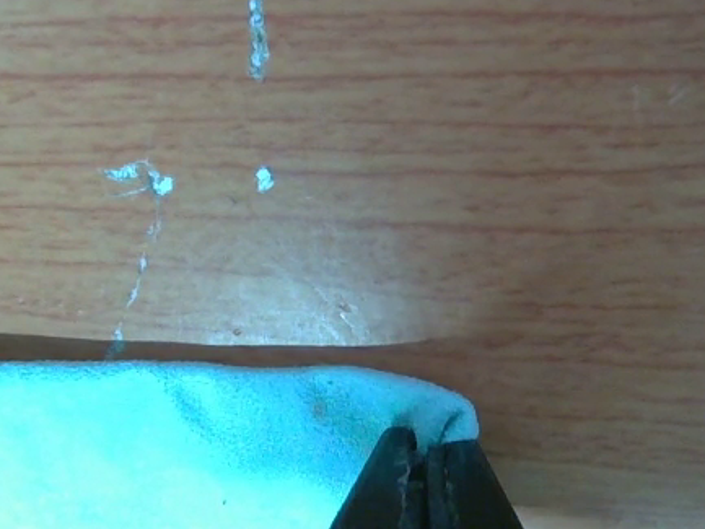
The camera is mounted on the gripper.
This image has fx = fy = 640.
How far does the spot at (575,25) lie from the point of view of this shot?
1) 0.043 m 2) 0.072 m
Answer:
2) 0.072 m
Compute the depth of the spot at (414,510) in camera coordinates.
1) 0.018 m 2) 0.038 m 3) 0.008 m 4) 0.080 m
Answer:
4) 0.080 m
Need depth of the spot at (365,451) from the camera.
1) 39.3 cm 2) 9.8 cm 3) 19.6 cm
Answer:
2) 9.8 cm
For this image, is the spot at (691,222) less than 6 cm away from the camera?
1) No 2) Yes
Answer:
1) No
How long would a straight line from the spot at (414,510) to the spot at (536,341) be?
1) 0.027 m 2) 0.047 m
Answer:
1) 0.027 m
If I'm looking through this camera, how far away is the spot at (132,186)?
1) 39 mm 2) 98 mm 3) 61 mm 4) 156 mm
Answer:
2) 98 mm
